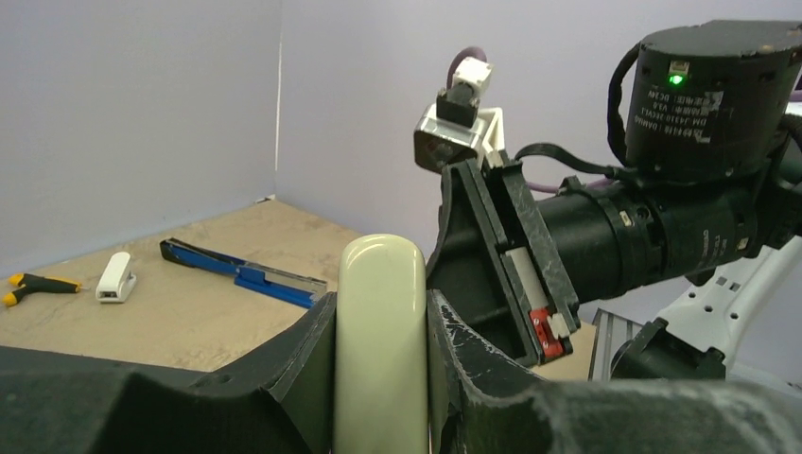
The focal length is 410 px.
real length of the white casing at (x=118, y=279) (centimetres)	6.4
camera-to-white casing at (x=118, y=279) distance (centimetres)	50.9
